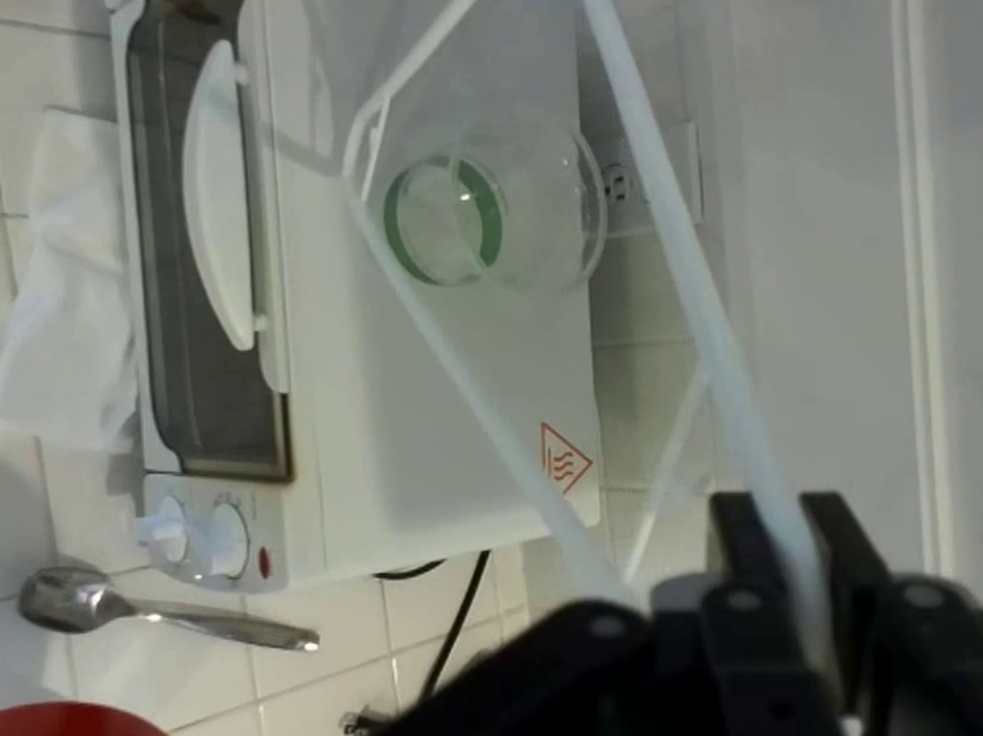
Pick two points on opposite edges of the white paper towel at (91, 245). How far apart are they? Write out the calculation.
Physical size ~ 19.4 cm
Opposite edges: (50, 440), (117, 129)
Apparent size = sqrt((117 - 50)**2 + (440 - 129)**2) = 318 px
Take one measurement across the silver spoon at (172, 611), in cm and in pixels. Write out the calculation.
Physical size ~ 17.1 cm
Opposite edges: (20, 594), (278, 623)
Apparent size = sqrt((278 - 20)**2 + (623 - 594)**2) = 260 px
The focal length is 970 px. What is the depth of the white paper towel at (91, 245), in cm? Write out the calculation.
Distance from the camera = focal length * physical size / apparent size = 970 * 19.4 / 318 = 59.2 cm
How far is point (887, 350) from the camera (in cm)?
24.4
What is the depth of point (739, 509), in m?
0.159
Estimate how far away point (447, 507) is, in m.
0.545
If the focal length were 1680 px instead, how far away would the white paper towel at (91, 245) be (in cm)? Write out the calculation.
Distance from the camera = focal length * physical size / apparent size = 1680 * 19.4 / 318 = 102.5 cm
